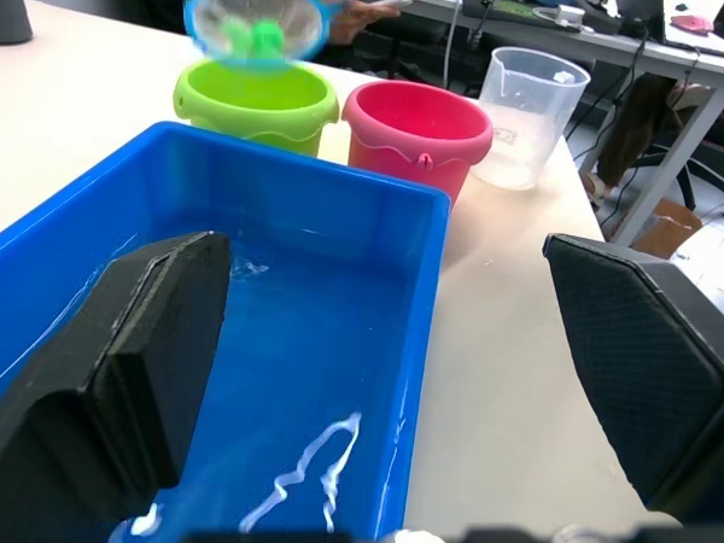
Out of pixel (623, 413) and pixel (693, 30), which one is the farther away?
Pixel (693, 30)
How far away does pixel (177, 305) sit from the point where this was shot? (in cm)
Approximately 6.8 cm
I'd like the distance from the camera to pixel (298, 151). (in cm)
Approximately 32.0 cm
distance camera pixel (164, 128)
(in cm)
Approximately 29.1 cm
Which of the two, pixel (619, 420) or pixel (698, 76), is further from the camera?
Pixel (698, 76)
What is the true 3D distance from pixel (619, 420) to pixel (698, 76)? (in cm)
Approximately 126.6 cm
